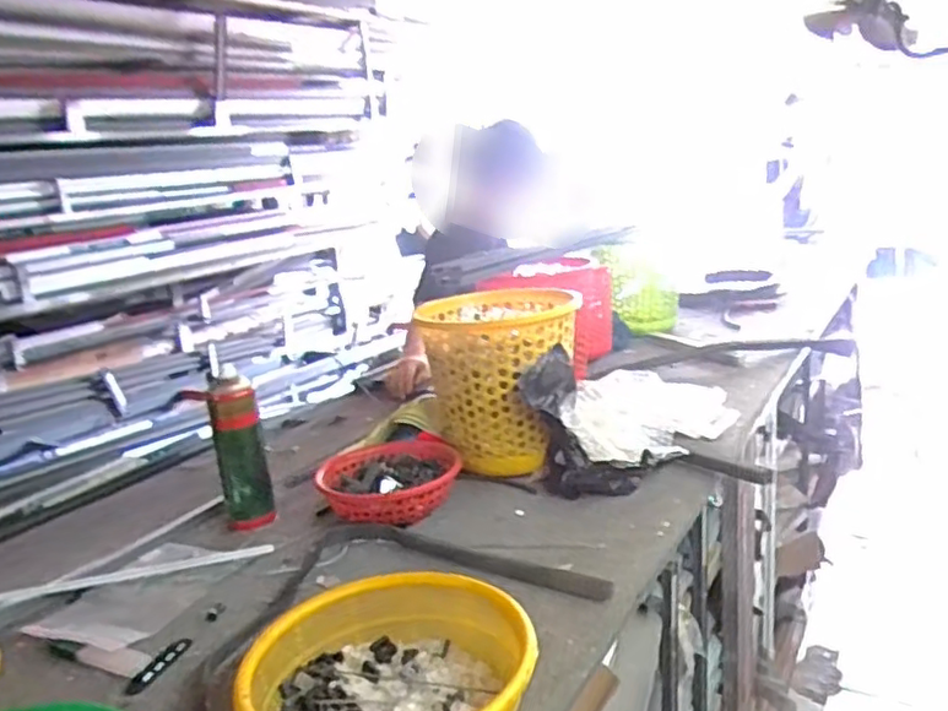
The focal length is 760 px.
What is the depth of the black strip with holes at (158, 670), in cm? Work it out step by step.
Edges: (125, 695), (189, 638)
Physical size ≈ 8.4 cm
Size in the image = sqrt((189 - 125)^2 + (695 - 638)^2) = 86 px
Depth = focal length * physical size / size in the image = 760 * 8.4 / 86 = 74.2 cm
